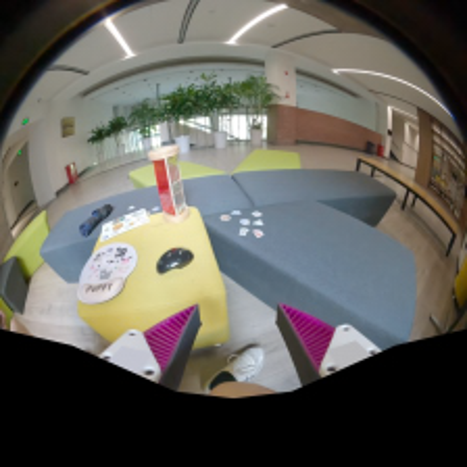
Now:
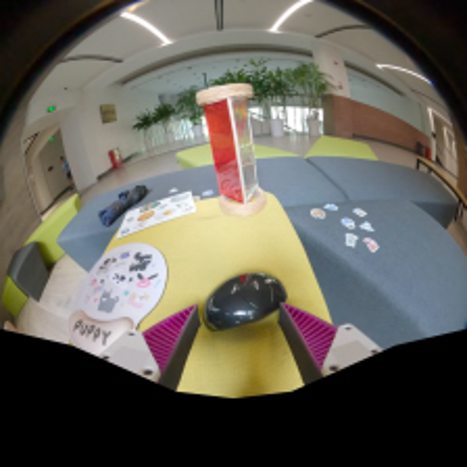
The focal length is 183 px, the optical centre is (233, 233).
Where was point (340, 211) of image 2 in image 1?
[242, 215]
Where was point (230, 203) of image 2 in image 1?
[168, 216]
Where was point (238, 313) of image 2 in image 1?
[171, 264]
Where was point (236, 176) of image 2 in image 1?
[170, 200]
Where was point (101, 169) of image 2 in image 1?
[59, 185]
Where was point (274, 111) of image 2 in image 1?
[220, 121]
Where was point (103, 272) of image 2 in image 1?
[97, 261]
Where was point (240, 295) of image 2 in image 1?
[172, 257]
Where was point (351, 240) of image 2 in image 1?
[243, 232]
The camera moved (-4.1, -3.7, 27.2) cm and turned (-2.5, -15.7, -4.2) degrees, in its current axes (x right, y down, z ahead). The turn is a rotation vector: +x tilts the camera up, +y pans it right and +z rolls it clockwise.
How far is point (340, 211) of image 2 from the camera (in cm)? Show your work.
In image 1: (242, 215)
Lens distortion: too large to triangulate
Depth ≈ 40.4 cm
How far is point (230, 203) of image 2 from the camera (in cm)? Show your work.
In image 1: (168, 216)
Lens distortion: small
Corrected for the turn = (168, 216) rotated by (2.5, 15.7, 4.2) degrees = (222, 206)
Parallax in x = 222 - 230 = -8 px, too small to triangulate
Depth ≈ 36.9 cm
